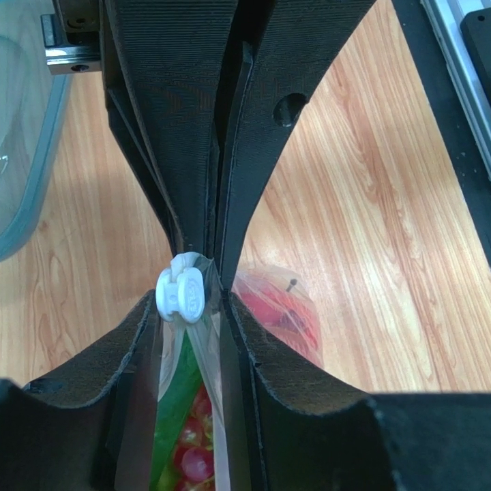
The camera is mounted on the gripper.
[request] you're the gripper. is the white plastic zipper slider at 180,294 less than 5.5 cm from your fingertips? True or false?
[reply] True.
